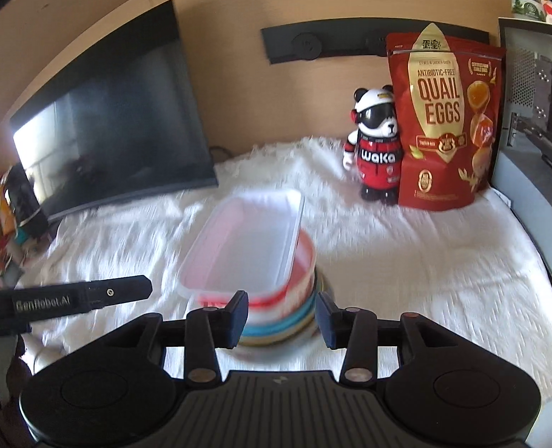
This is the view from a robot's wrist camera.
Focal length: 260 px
Q1. From the camera, how far is the dark monitor at (110, 136)?
A1. 52.3cm.

Q2. How far does the camera sit from the white cloth at (401, 264)?
A2. 40.6cm.

Q3. Does the blue plate at (277, 327) appear closer to the camera than the spot at (336, 160) in this picture? Write 1 for yes and 0 for no.
A3. 1

Q4. Looking at this photo, is the spot at (64, 130) farther from the camera than the spot at (395, 306)? Write 1 for yes and 0 for no.
A4. 1

Q5. What's the distance to the spot at (216, 87) from the camera position?
A5. 54.9cm.

Q6. What's the depth of the spot at (291, 12) in this frame?
A6. 41.1cm.

Q7. How much farther from the camera is the spot at (124, 34) than the spot at (137, 376)?
A7. 32.6cm.

Q8. How far apart are the blue plate at (277, 327) and the dark monitor at (110, 136) in real space, point to point?
A8. 57.0cm.

